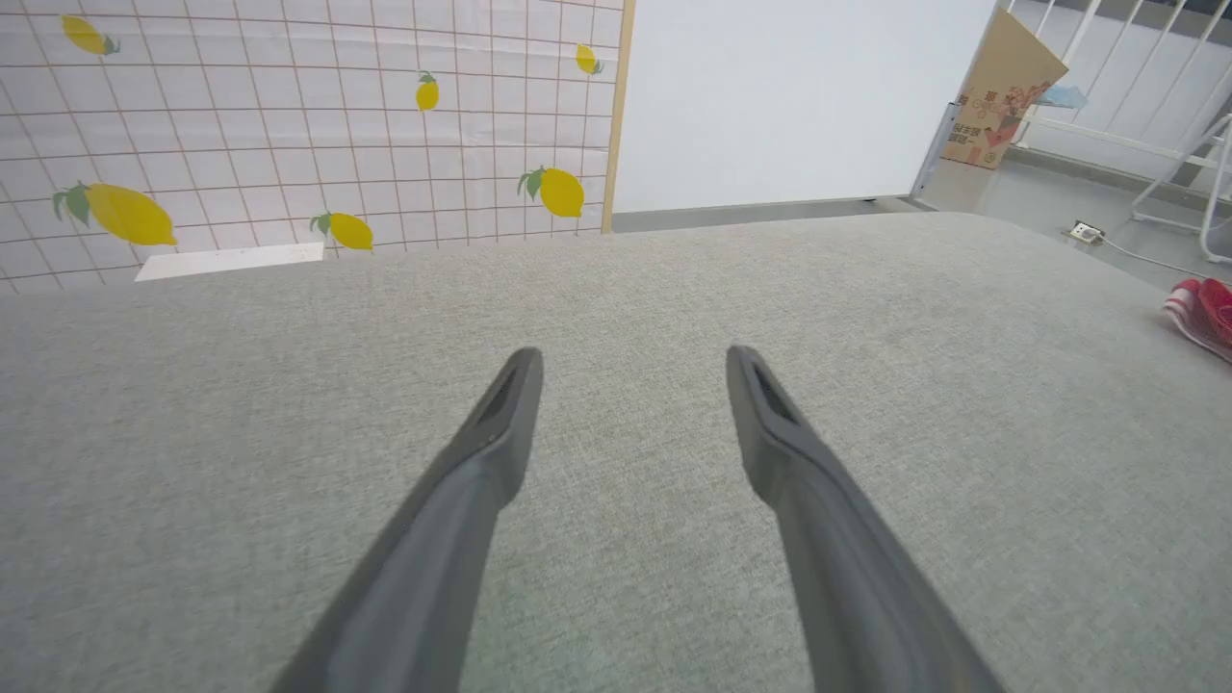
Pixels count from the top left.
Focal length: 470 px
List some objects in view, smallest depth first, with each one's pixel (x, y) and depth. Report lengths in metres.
white board: [167, 265]; 0.615 m
white board: [728, 102]; 1.044 m
power strip: [1083, 232]; 1.688 m
cardboard box: [1012, 67]; 2.035 m
blue plastic bag: [1066, 97]; 2.465 m

